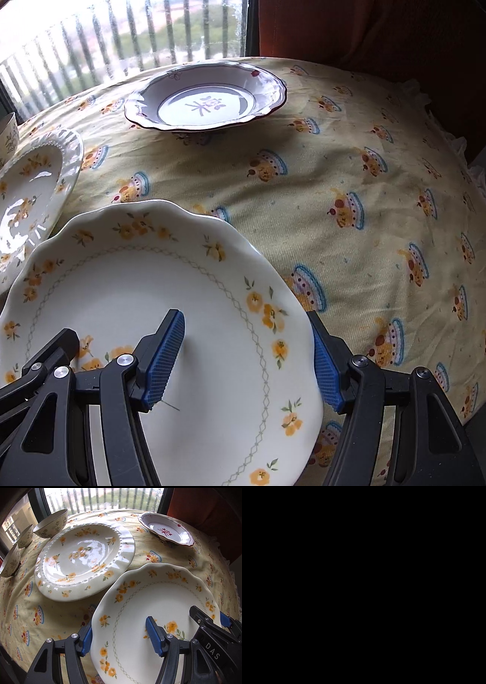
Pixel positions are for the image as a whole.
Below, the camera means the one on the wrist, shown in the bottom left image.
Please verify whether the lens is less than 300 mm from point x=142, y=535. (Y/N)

Y

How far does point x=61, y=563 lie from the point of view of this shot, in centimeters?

15.5 cm, roughly.

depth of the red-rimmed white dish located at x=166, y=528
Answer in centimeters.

I'd say 22.5 cm.

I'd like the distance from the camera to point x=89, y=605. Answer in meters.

About 0.138 m from the camera.

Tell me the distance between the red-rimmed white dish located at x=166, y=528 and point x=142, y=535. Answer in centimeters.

11.4 cm or so.

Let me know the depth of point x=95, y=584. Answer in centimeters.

Point x=95, y=584 sits about 11.6 cm away.

